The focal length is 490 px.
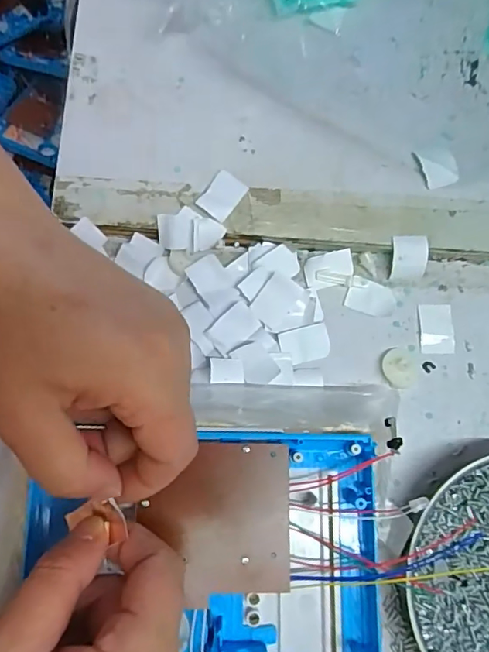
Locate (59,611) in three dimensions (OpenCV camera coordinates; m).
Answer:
(-0.064, 0.099, 0.166)

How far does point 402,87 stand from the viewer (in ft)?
1.06

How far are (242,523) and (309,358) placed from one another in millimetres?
100

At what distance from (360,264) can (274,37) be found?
159 mm

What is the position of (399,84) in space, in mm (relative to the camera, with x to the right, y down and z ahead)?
(100, -156, 323)

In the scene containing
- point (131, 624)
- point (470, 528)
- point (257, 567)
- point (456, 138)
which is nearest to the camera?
point (131, 624)

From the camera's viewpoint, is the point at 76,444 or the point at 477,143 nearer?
the point at 76,444

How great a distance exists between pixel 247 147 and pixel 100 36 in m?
0.12

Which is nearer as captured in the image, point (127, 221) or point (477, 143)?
point (127, 221)

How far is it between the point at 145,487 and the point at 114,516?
0.065 feet

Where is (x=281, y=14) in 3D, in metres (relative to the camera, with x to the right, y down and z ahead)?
(0.024, -0.201, 0.323)

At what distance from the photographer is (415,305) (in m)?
0.30

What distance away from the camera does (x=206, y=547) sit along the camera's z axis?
0.747 feet

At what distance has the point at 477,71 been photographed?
329mm

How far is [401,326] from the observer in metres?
0.30

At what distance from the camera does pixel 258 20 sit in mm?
323

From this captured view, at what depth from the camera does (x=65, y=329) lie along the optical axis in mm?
159

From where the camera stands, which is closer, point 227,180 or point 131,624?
point 131,624

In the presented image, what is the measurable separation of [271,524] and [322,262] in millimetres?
152

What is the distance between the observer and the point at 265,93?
313 mm

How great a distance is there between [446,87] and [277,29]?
0.380 feet

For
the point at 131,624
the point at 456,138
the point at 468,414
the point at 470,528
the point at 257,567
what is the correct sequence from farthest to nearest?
the point at 456,138 > the point at 468,414 > the point at 470,528 > the point at 257,567 > the point at 131,624

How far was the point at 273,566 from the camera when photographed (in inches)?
8.93
